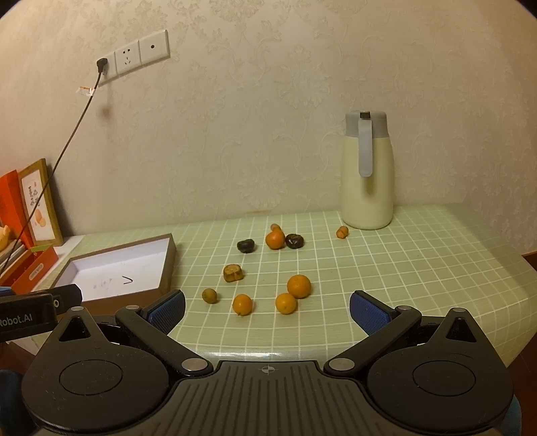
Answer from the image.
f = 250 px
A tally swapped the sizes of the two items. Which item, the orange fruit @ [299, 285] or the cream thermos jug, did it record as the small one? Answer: The cream thermos jug
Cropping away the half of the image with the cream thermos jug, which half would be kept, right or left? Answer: Left
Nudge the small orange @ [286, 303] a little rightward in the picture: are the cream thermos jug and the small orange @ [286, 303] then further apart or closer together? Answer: Closer together
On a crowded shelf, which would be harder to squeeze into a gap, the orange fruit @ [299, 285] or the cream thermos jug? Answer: The cream thermos jug
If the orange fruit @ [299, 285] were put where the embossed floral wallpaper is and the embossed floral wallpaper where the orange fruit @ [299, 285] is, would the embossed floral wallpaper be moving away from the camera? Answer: No
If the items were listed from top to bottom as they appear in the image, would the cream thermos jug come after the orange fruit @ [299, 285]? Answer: No
